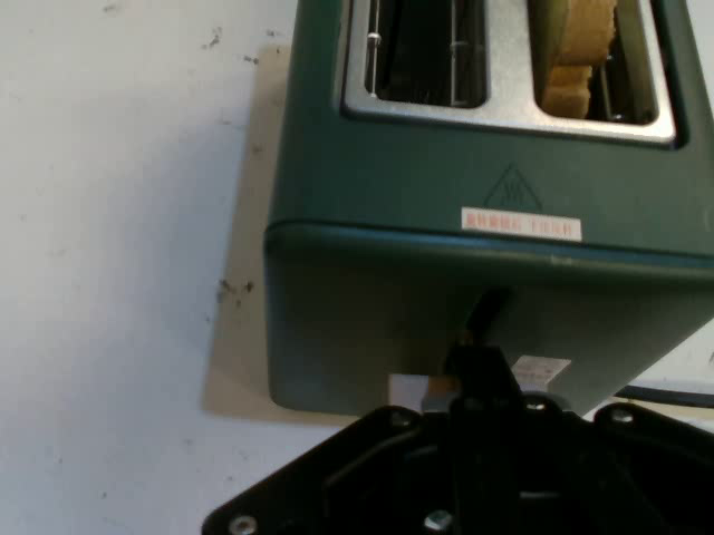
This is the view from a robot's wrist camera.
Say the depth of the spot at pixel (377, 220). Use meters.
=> 0.170 m
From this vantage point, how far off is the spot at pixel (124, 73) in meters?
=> 0.385 m
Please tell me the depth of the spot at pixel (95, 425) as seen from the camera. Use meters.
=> 0.293 m
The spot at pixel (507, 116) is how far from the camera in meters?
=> 0.186 m
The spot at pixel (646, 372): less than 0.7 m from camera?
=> Yes
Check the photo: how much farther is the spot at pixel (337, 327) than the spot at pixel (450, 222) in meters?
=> 0.037 m
